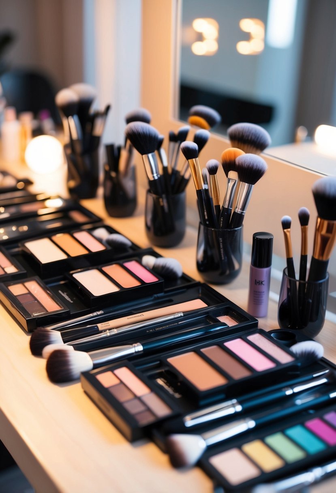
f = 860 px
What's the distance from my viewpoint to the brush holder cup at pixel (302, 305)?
88 cm.
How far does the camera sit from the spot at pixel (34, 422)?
78 cm.
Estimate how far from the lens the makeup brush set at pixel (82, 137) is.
123 cm.
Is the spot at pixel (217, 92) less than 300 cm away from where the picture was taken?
Yep.
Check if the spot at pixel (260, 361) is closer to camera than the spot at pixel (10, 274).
Yep.
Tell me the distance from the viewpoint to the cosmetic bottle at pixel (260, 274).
91 cm.
